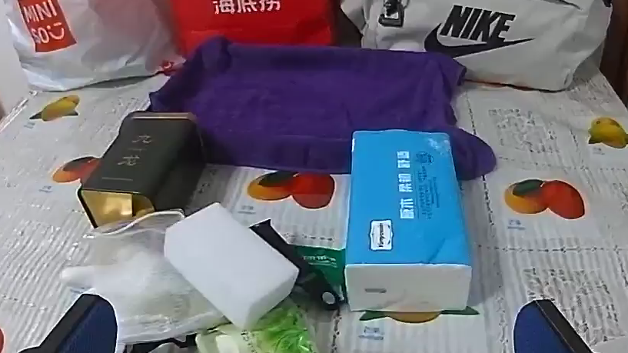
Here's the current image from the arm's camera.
Q: Camera-to-white sponge block range?
A) 57.6 inches
B) 26.4 inches
C) 12.1 inches
D) 5.5 inches
A: C)
Q: Judging by the image, how wide do you think the white sponge block is?
A) 2.1 inches
B) 3.1 inches
C) 4.4 inches
D) 6.3 inches
A: A)
